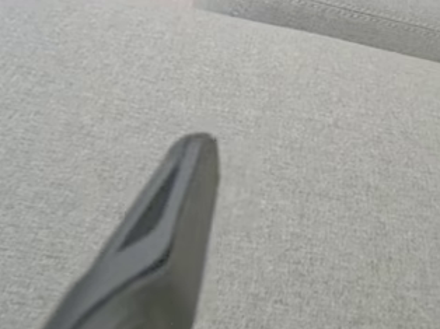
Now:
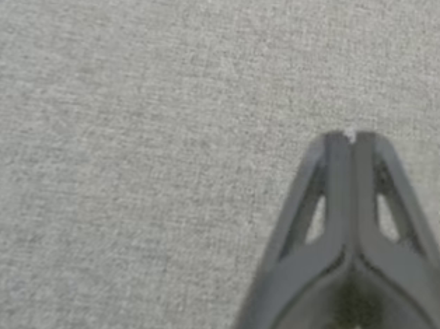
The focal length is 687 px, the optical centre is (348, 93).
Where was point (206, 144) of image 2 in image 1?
out of view
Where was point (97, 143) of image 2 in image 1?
out of view
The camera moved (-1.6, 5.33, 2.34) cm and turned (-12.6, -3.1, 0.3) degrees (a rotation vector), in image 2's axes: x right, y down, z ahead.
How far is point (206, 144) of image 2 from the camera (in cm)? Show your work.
In image 1: out of view, so can't triangulate
Depth ~ 19.8 cm
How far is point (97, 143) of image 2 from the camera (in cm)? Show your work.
In image 1: out of view, so can't triangulate
Depth ~ 19.1 cm
